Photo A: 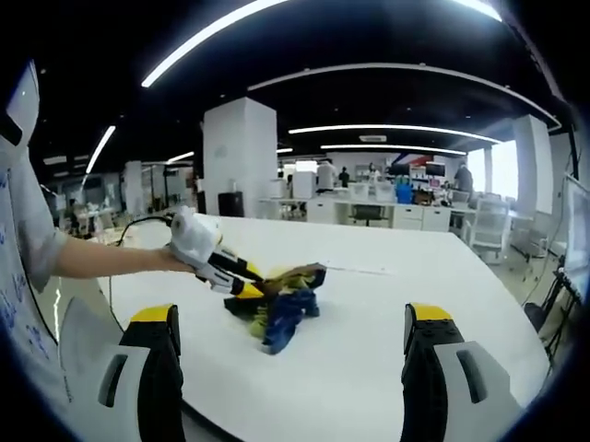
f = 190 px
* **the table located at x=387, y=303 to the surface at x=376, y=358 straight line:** 18.6cm.
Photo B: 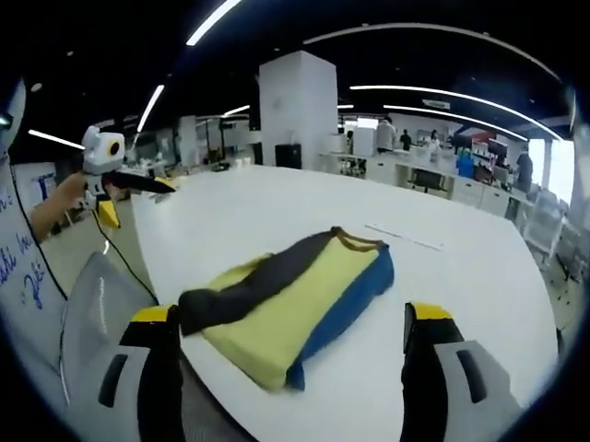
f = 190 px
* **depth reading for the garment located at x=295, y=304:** 31.3cm.
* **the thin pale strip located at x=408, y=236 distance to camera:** 50.3cm.
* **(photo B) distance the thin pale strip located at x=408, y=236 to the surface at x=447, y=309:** 28.5cm.
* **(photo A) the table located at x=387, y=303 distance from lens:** 41.6cm.
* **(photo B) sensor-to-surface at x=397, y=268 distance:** 38.6cm.
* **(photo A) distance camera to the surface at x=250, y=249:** 83.8cm.
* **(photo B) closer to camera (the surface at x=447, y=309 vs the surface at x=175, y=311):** The surface at x=175, y=311.
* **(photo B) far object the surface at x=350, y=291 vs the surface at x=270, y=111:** The surface at x=270, y=111.
